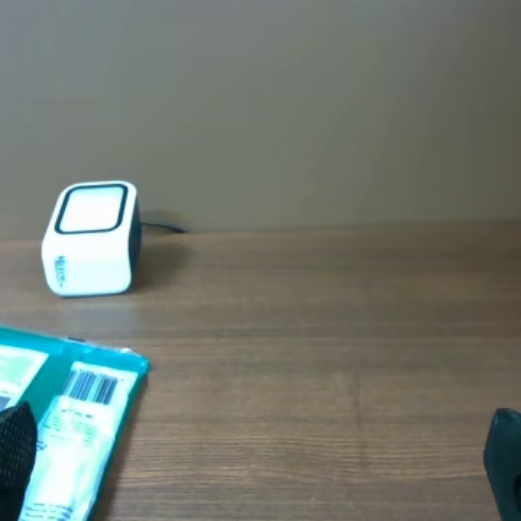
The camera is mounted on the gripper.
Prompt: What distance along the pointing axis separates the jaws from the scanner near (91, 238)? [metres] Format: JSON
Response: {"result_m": 0.372}

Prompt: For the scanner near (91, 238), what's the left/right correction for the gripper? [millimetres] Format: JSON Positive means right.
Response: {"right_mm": -175}

